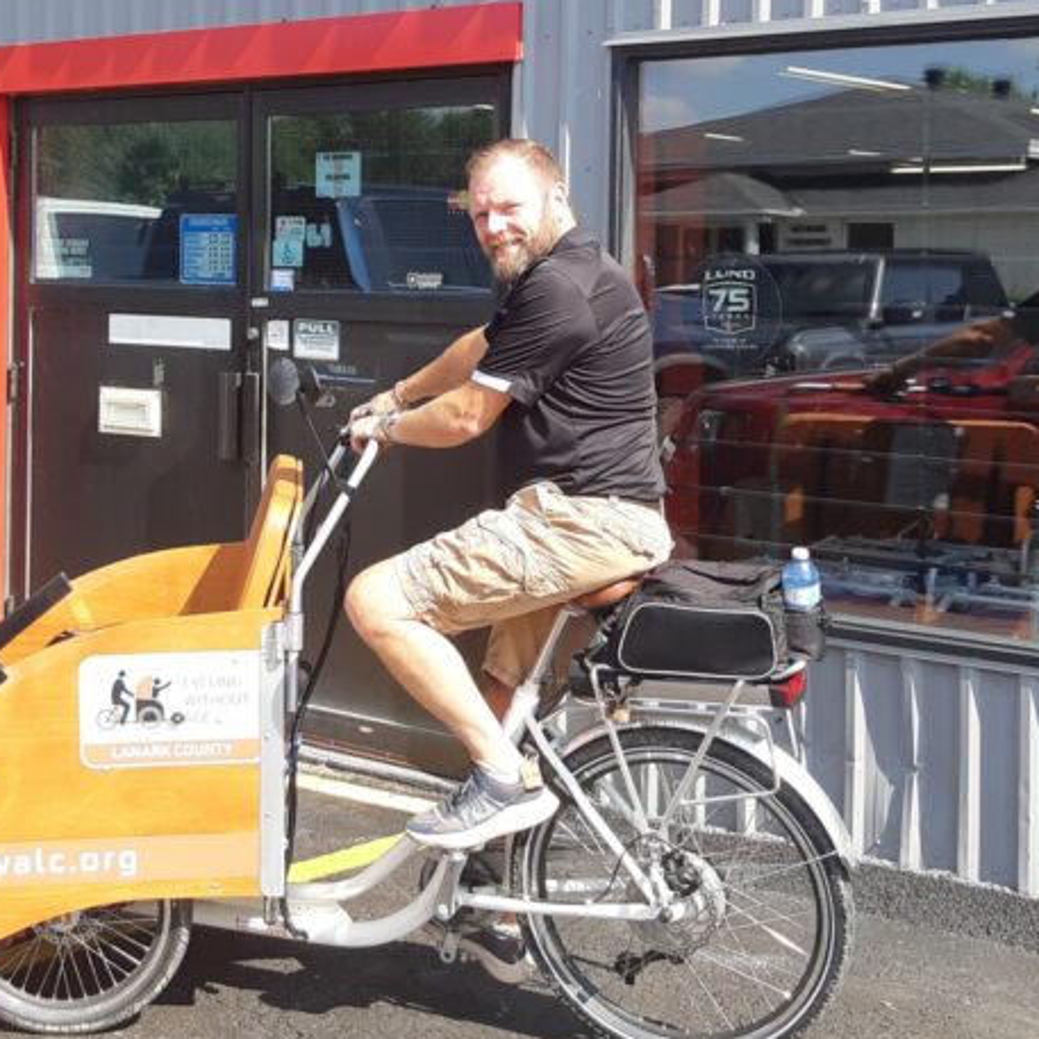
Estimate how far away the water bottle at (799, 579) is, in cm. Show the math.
Opposite edges: (802, 546), (801, 613)
Real size ≈ 14.2 cm
Apparent size = √((802 − 801)² + (613 − 546)²) = 67 px
Focal length ≈ 1940 px
Distance = focal length × real size ÷ apparent size = 1940 × 14.2 ÷ 67 = 411.2 cm
